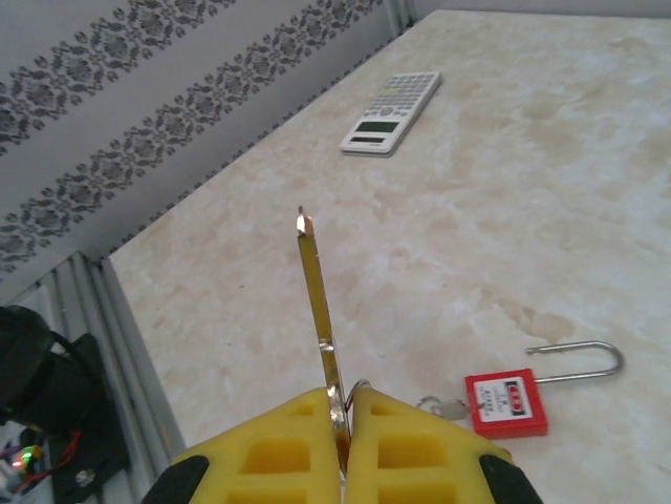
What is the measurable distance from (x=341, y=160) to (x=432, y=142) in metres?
0.121

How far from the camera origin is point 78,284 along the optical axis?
600 mm

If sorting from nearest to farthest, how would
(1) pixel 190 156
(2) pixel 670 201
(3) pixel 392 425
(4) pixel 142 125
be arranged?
1. (3) pixel 392 425
2. (2) pixel 670 201
3. (4) pixel 142 125
4. (1) pixel 190 156

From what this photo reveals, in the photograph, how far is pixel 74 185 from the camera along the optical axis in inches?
24.28

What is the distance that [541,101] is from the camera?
1.559ft

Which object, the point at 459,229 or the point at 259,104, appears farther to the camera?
the point at 259,104

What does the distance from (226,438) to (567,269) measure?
334 mm

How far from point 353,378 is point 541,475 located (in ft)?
0.481

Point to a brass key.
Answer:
(318, 294)

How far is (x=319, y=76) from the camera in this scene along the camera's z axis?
0.771 m

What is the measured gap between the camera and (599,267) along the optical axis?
1.056 ft

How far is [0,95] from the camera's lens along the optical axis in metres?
0.525

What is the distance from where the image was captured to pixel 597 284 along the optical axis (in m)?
0.314

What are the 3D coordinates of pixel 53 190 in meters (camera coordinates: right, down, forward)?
(-0.417, -0.097, 0.604)

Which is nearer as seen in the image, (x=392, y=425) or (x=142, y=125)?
(x=392, y=425)

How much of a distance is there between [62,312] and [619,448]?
63.7cm

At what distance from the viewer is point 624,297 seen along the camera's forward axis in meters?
0.300

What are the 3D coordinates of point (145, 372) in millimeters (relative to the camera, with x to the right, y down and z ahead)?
(-205, 124, 441)
